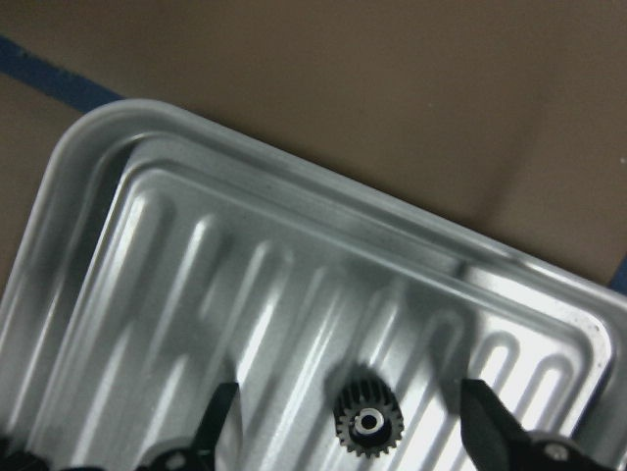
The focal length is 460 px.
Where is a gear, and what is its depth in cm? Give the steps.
Location: (368, 417)
Edge pixels: (335, 422), (401, 414)
Size in pixels = √((401 − 335)² + (422 − 414)²) = 66 px
Actual size ≈ 2.1 cm
Distance = focal length × actual size / size in pixels = 460 × 2.1 / 66 = 14.6 cm
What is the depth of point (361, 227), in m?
0.145
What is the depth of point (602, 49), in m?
0.141
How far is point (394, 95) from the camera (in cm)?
14.2
